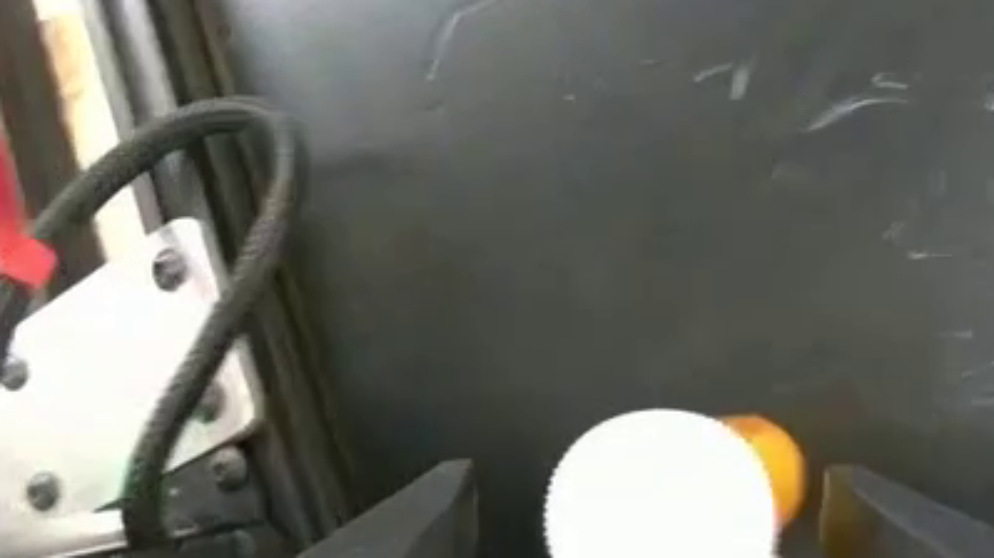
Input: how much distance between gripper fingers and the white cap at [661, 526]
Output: 6 mm
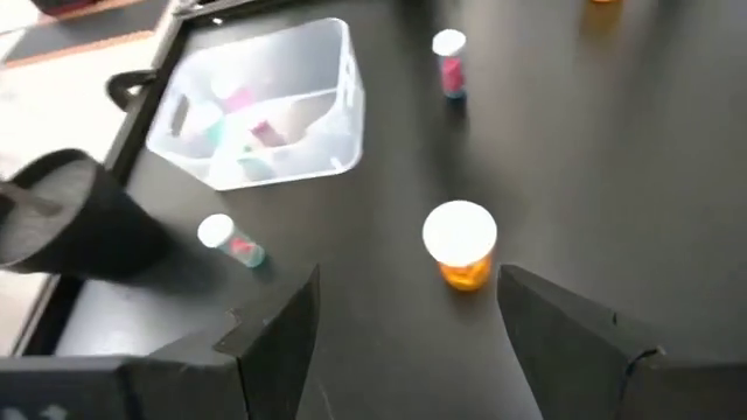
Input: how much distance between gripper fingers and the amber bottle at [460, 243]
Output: 138 mm
